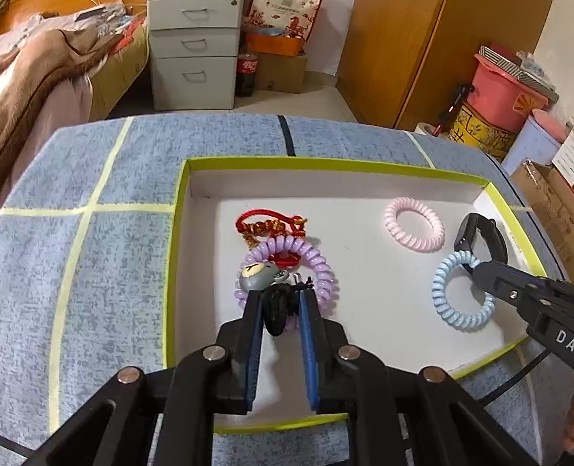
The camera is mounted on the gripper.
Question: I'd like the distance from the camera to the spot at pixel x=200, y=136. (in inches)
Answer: 9 in

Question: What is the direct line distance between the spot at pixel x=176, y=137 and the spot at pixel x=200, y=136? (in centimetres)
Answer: 2 cm

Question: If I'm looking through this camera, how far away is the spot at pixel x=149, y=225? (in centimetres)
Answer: 17 cm

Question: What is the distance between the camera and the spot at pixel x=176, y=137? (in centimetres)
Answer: 22 cm

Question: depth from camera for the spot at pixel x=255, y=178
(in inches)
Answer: 7 in

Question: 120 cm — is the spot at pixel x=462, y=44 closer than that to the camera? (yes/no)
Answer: Yes

